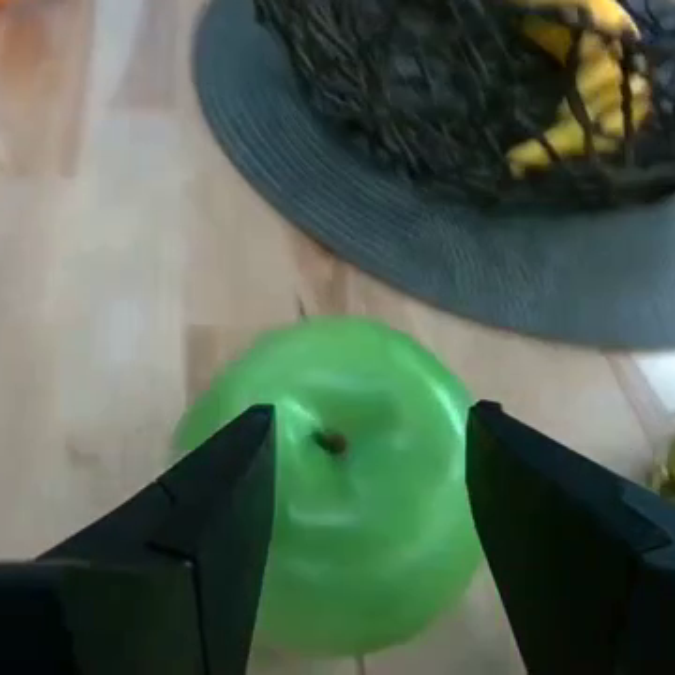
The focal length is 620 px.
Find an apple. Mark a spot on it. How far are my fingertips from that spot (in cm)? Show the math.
Where the fingertips would meet: at (386, 437), depth ≈ 10.9 cm
Apple: at (330, 480), depth ≈ 12.9 cm
Forward = object depth - fingertip depth = 12.9 - 10.9 = 2.0 cm
Right of the fingertips ≈ -1.0 cm
Down from the fingertips ≈ 1.3 cm
Straight-line distance = √(forward² + right² + down²) = √(2.0² + (-1.0)² + 1.3²) = 2.6 cm
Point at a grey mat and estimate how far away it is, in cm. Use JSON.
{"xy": [520, 244], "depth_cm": 27.2}
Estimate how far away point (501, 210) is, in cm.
27.2
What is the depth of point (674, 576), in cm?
5.4
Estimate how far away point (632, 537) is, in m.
0.062
